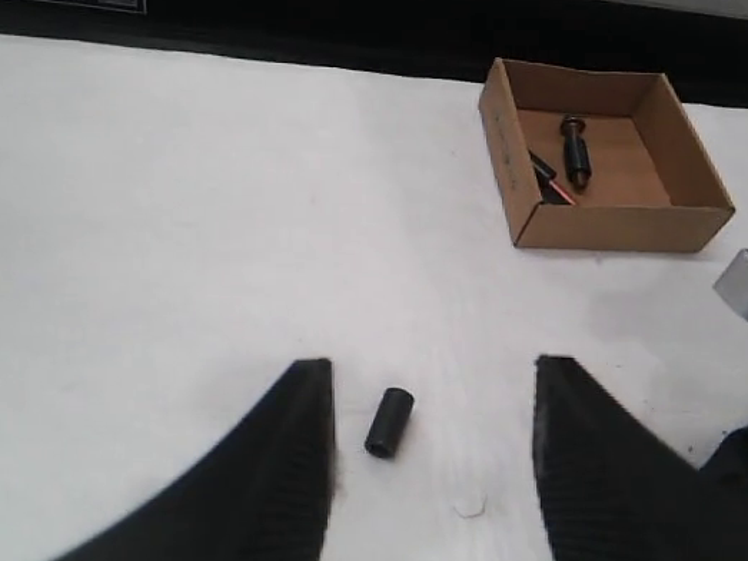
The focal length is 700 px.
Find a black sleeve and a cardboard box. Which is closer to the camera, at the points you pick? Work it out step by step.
Black sleeve: pixel (389, 421), depth ≈ 37.6 cm
Cardboard box: pixel (604, 211), depth ≈ 47.3 cm
Depths: 37.6 < 47.3
Answer: black sleeve
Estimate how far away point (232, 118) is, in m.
0.513
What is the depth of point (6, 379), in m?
0.360
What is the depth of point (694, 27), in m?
0.666
